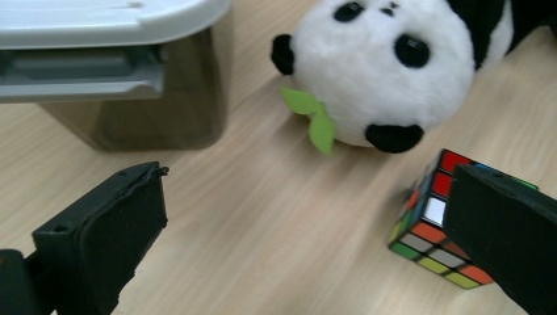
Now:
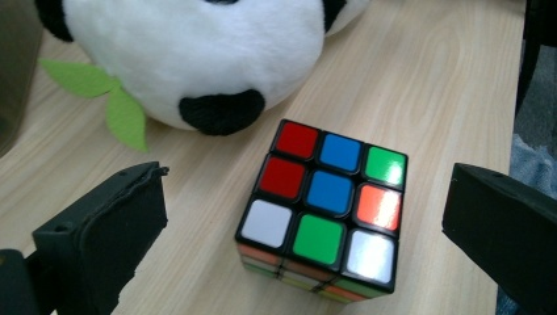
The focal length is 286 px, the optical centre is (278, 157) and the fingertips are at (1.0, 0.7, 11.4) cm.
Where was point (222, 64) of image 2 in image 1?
[404, 107]
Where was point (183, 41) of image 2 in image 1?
[385, 89]
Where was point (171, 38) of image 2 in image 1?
[379, 87]
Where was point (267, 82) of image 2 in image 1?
[427, 121]
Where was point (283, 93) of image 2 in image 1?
[432, 130]
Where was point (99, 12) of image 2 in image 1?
[333, 65]
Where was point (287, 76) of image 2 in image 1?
[439, 119]
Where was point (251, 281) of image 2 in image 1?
[393, 261]
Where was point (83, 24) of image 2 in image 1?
[312, 69]
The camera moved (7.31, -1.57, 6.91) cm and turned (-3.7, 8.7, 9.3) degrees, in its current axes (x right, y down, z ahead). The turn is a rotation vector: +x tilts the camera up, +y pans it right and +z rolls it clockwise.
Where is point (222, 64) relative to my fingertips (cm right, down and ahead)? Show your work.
Match in image 1: (404, 107)
Lens distortion: small
With the camera's turn undone = (404, 107) rotated by (3.7, -8.7, -9.3) degrees = (346, 75)
Disparity in x = 346 - 222 = 124 px
Pixels from centre = 346 - 278 = 68 px
Depth = (focal length · move right - pixels from centre · move ahead) / disparity = (286 · 7.31 - 68 · 6.91) / 124 = (2090.66 - 469.88) / 124 = 1620.78 / 124 = 13.1 cm
Right of the camera = (x - centre x) · depth / focal length = (222 - 278) · 13.1 / 286 = -2.6 cm
Down from the camera = (y - centre y) · depth / focal length = (64 - 157) · 13.1 / 286 = -4.3 cm
Offset = (right, down, depth) - fingertips = (-2.6, -4.3, 13.1) - (1.0, 0.7, 11.4) = (-3.6, -5.0, 1.7) cm
Between the fingers? no
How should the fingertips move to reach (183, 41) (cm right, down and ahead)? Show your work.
Match in image 1: (385, 89)
Lens distortion: small
With the camera's turn undone = (385, 89) rotated by (3.7, -8.7, -9.3) degrees = (326, 60)
Disparity in x = 326 - 183 = 143 px
Pixels from centre = 326 - 278 = 48 px
Depth = (focal length · move right - pixels from centre · move ahead) / disparity = (286 · 7.31 - 48 · 6.91) / 143 = (2090.66 - 331.68) / 143 = 1758.98 / 143 = 12.3 cm
Right of the camera = (x - centre x) · depth / focal length = (183 - 278) · 12.3 / 286 = -4.1 cm
Down from the camera = (y - centre y) · depth / focal length = (41 - 157) · 12.3 / 286 = -5.0 cm
Offset = (right, down, depth) - fingertips = (-4.1, -5.0, 12.3) - (1.0, 0.7, 11.4) = (-5.1, -5.7, 0.9) cm
Between the fingers? no
